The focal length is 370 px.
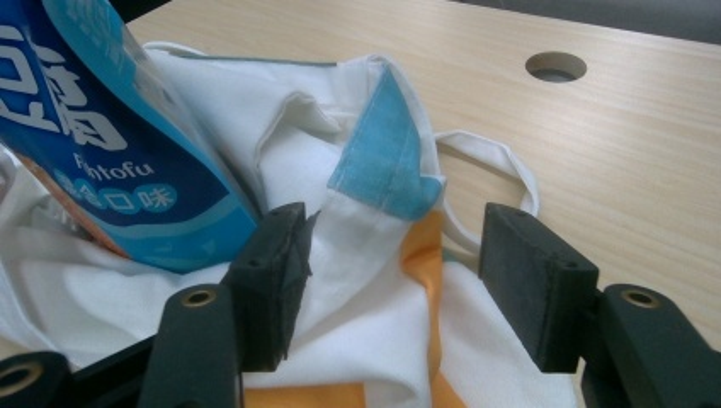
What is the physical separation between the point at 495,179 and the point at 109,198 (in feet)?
0.734

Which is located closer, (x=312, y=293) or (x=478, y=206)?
(x=312, y=293)

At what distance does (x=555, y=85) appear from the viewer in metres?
0.310

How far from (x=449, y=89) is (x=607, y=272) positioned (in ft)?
0.636

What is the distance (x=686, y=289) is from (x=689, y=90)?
0.181 m

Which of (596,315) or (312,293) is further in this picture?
(312,293)

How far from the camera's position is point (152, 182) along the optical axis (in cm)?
14.0

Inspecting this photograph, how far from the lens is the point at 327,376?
14.3cm

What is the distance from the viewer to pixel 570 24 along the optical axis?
1.201 feet

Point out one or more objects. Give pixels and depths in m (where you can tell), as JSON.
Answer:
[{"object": "orange panel", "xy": [425, 255]}, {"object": "pouch", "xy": [111, 145], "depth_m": 0.126}]

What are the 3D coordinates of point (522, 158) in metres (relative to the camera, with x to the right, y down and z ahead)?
(0.117, -0.032, 0.265)

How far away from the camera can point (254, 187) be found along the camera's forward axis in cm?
17.7

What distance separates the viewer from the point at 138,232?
0.158 meters

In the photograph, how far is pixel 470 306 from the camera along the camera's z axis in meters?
0.189

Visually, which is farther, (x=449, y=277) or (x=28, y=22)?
(x=449, y=277)

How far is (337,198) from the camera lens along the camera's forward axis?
0.464 feet

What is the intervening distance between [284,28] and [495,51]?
0.248m

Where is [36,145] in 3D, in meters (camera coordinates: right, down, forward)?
(-0.119, -0.021, 0.135)
